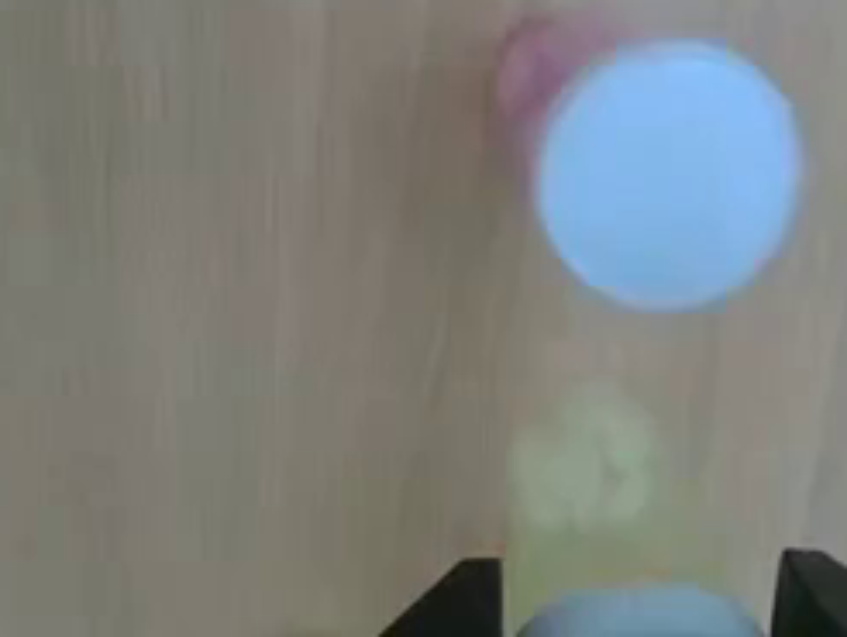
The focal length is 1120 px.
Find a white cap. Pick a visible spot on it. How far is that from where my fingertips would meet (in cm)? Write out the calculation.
Where the fingertips would meet: pixel (622, 607), depth ~ 10.9 cm
White cap: pixel (669, 156), depth ~ 10.8 cm
Forward = object depth - fingertip depth = 10.8 - 10.9 = -0.1 cm
Right of the fingertips ~ 0.4 cm
Down from the fingertips ~ -4.4 cm
Total distance = sqrt(forward**2 + right**2 + down**2) = sqrt((-0.1)**2 + 0.4**2 + (-4.4)**2) = 4.4 cm
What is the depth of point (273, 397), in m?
0.22
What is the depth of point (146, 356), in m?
0.21
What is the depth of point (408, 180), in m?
0.20
